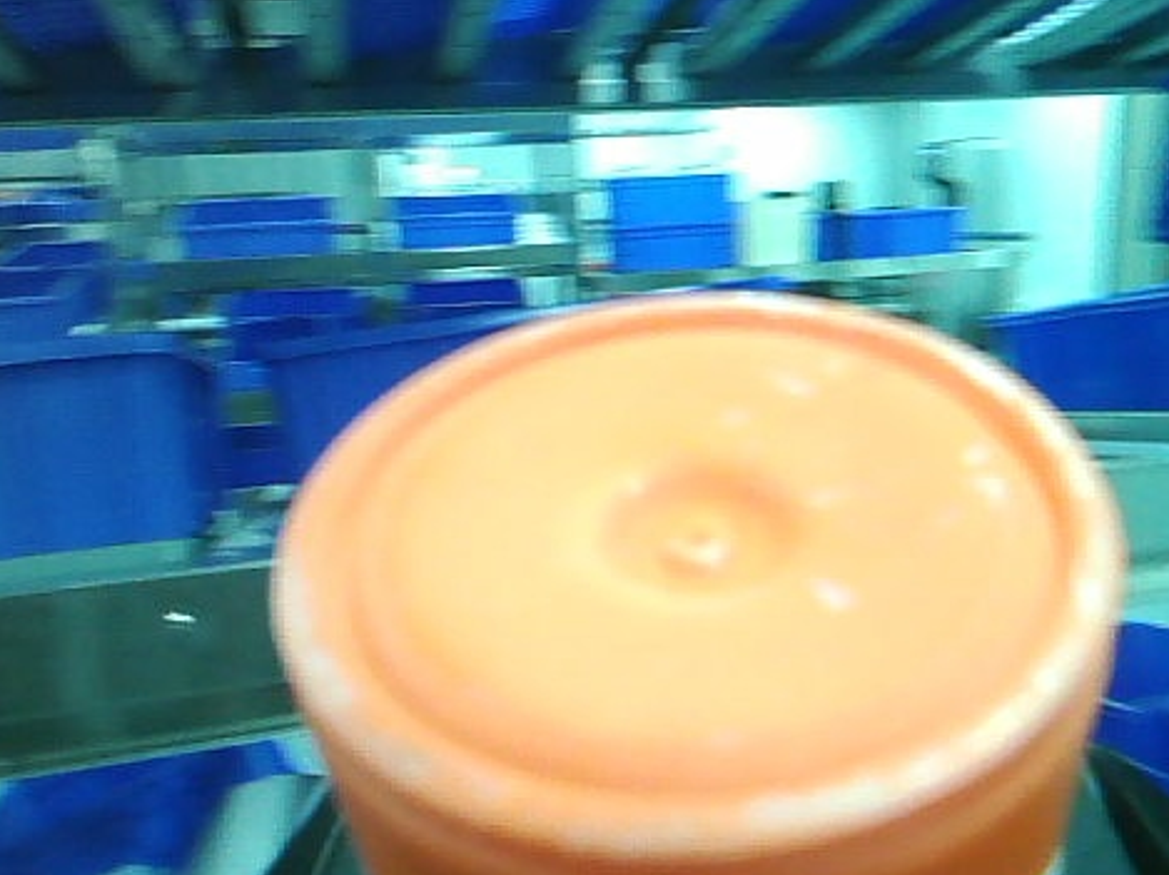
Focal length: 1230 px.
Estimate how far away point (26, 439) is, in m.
0.93
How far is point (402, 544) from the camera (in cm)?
7.8
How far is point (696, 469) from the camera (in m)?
0.08
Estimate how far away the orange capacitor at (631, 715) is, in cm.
7.3
